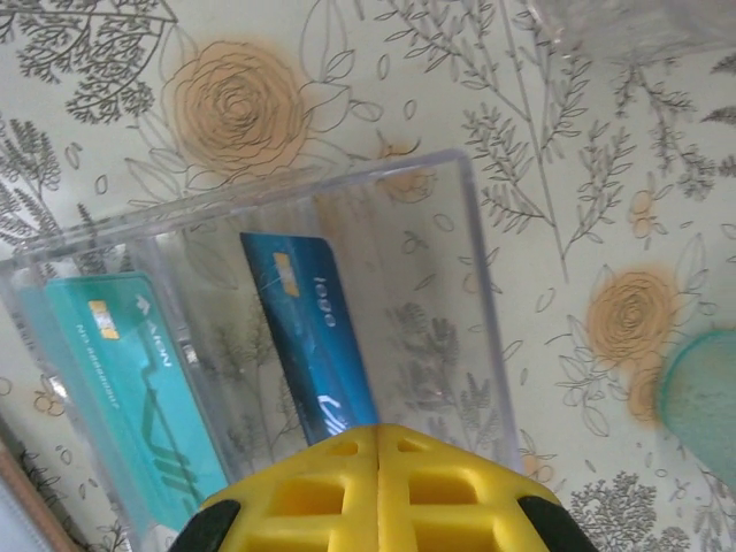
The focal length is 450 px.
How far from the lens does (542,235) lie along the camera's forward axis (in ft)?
0.558

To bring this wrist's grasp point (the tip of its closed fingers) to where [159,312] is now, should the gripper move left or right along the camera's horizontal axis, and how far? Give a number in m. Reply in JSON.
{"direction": "left", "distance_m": 0.049}

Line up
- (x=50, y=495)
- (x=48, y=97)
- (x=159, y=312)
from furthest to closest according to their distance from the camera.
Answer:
1. (x=50, y=495)
2. (x=48, y=97)
3. (x=159, y=312)

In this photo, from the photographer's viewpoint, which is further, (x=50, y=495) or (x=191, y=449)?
(x=50, y=495)

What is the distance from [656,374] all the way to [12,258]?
248 millimetres

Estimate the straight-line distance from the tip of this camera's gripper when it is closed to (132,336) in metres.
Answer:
0.065

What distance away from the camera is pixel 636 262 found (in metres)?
0.183

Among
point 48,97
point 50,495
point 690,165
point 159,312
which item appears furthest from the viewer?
point 690,165

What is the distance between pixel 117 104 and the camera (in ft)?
0.423

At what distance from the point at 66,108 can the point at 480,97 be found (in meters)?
0.128

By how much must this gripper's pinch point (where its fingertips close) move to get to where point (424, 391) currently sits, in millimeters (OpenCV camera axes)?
(19, 9, 80)

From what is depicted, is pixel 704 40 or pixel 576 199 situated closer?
pixel 704 40

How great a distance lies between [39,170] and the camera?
5.05 inches

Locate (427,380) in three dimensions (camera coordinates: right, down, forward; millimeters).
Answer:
(21, 40, 173)

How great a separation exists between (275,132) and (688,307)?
187mm

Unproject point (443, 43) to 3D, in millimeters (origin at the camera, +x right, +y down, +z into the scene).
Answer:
(24, -76, 146)

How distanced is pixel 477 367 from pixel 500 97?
10.0 cm

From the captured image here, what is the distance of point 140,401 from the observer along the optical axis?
0.120 metres

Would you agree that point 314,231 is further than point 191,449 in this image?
Yes

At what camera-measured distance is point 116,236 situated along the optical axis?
13.7cm

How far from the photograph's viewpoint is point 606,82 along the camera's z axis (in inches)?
6.38

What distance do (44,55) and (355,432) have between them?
0.431 feet

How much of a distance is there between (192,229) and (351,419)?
0.251ft

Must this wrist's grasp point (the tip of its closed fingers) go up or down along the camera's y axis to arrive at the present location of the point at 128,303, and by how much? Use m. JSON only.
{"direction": "up", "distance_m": 0.029}

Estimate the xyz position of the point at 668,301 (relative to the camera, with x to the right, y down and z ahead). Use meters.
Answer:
(0.128, 0.011, 0.191)

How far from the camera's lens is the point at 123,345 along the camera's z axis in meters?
0.114

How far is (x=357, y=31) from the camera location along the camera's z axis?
0.139 meters
